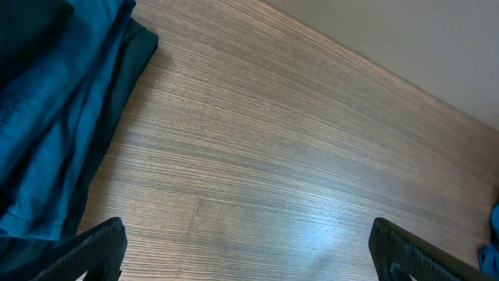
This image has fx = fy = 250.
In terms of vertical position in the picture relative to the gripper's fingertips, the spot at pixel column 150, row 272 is further down.
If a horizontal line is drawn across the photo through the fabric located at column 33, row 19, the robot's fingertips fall below it.
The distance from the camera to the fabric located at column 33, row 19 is 16 cm.
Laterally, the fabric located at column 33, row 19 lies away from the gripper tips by 14 cm left.
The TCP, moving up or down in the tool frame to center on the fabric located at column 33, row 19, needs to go 7 cm up.
